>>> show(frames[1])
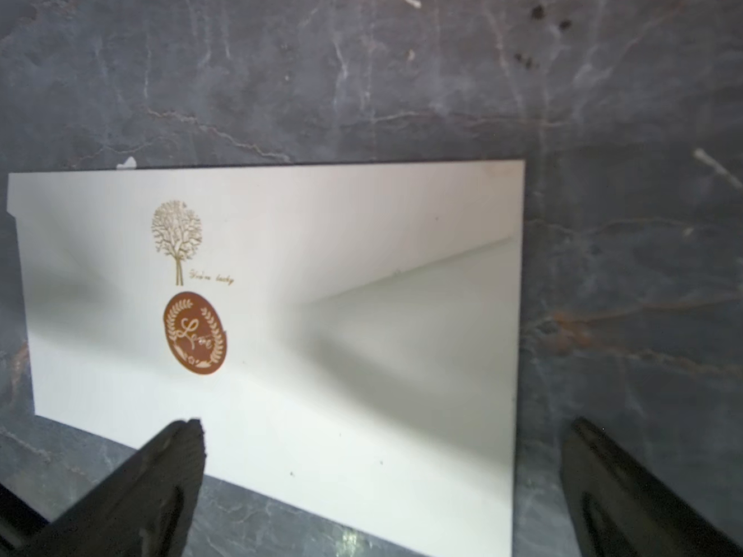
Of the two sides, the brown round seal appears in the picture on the left.
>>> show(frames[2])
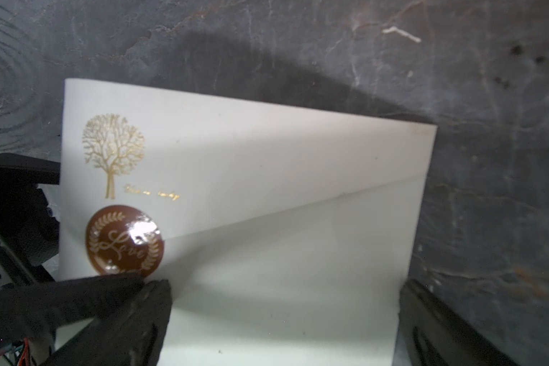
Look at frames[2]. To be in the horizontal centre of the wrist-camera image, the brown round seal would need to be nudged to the right.
